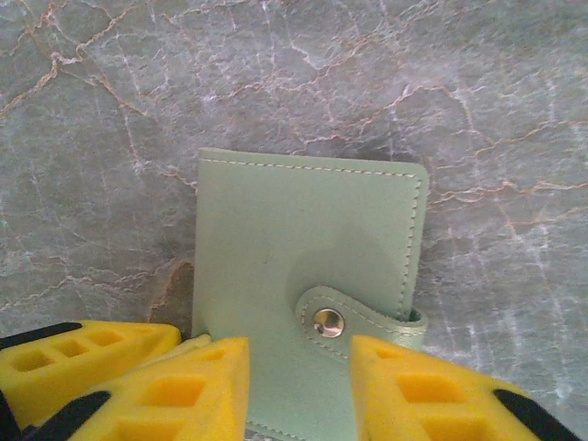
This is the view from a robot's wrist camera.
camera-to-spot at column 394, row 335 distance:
0.109m
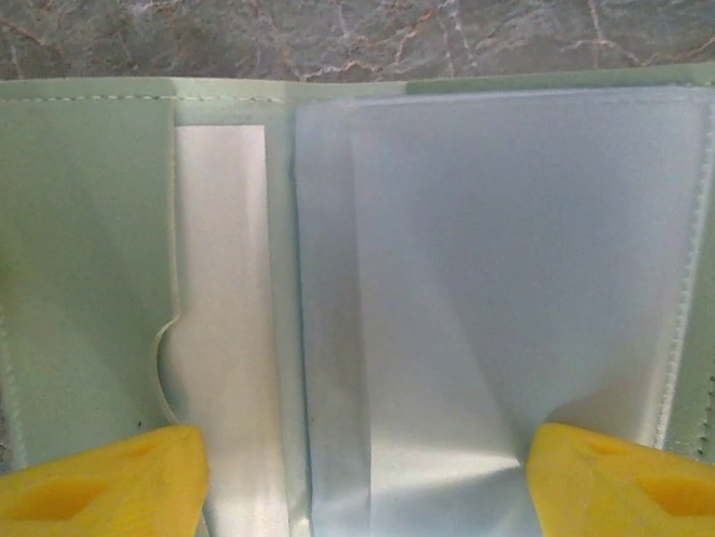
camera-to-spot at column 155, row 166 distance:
0.093m
